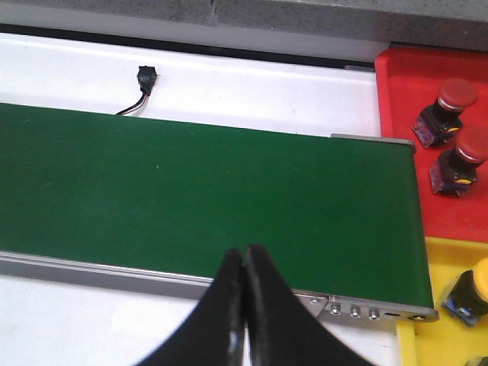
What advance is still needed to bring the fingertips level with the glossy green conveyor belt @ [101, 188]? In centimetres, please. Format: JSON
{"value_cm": 20.2}
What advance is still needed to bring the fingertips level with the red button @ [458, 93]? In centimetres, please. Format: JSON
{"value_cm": 28.0}
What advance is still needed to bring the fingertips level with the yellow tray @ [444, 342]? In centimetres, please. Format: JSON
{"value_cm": 15.7}
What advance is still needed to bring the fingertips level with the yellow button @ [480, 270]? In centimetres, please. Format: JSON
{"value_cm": 14.5}
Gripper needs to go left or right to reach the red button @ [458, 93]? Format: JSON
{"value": "right"}
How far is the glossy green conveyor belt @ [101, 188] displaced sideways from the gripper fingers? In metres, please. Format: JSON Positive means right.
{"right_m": -0.126}
